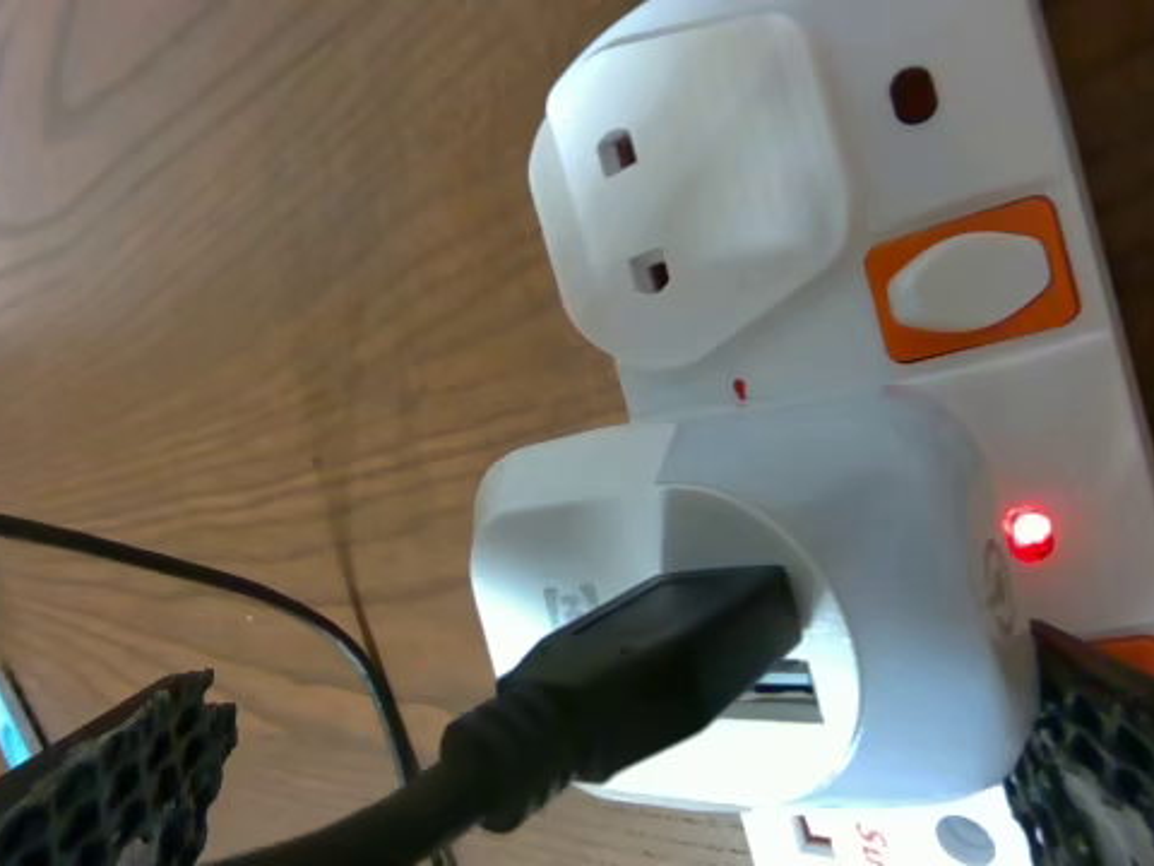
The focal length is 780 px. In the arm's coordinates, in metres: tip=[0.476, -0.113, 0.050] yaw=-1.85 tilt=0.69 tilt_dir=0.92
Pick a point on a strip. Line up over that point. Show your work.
Strip: pixel (943, 121)
Going straight down, the gripper lands at: (780, 569)
Error right in the picture: about 0.027 m
Error up in the picture: about 0.071 m
Picture right, in the arm's axes = (cos(yaw), sin(yaw)) = (cos(-1.85), sin(-1.85)) = (-0.276, -0.961)
Picture up, in the arm's axes = (-sin(yaw), cos(yaw)) = (0.961, -0.276)
Move = error right * picture right + error up * picture up = 0.027 * (-0.276, -0.961) + 0.071 * (0.961, -0.276) = (0.061, -0.046) m
Target = tip + move = (0.476, -0.113) + (0.061, -0.046) = (0.537, -0.159) m
Length of the move = sqrt(0.061^2 + (-0.046)^2) = 0.076 m
Lined up already (within 0.02 m)? 0.076 >= 0.02, so no
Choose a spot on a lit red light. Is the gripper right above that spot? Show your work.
Lit red light: pixel (1032, 530)
Going straight down, the gripper lands at: (780, 569)
Error right in the picture: about 0.041 m
Error up in the picture: about 0.023 m
Picture right, in the arm's axes = (cos(yaw), sin(yaw)) = (cos(-1.85), sin(-1.85)) = (-0.276, -0.961)
Picture up, in the arm's axes = (-sin(yaw), cos(yaw)) = (0.961, -0.276)
Move = error right * picture right + error up * picture up = 0.041 * (-0.276, -0.961) + 0.023 * (0.961, -0.276) = (0.011, -0.046) m
Target = tip + move = (0.476, -0.113) + (0.011, -0.046) = (0.487, -0.159) m
Length of the move = sqrt(0.011^2 + (-0.046)^2) = 0.047 m
Lined up (within 0.02 m)? 0.047 >= 0.02, so no
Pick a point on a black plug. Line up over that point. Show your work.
Black plug: pixel (643, 667)
Going straight down, the gripper lands at: (780, 569)
Error right in the picture: about 0.023 m (as if seen from straight overhead; perspective puts the point's pixel left of the landing spot)
Error up in the picture: about 0.023 m (as if seen from straight overhead; perspective puts the point's pixel below the landing spot)
Picture right, in the arm's axes = (cos(yaw), sin(yaw)) = (cos(-1.85), sin(-1.85)) = (-0.276, -0.961)
Picture up, in the arm's axes = (-sin(yaw), cos(yaw)) = (0.961, -0.276)
Move = error right * picture right + error up * picture up = 0.023 * (-0.276, -0.961) + 0.023 * (0.961, -0.276) = (0.016, -0.028) m
Target = tip + move = (0.476, -0.113) + (0.016, -0.028) = (0.492, -0.141) m
Length of the move = sqrt(0.016^2 + (-0.028)^2) = 0.032 m
Lined up already (within 0.02 m)? 0.032 >= 0.02, so no
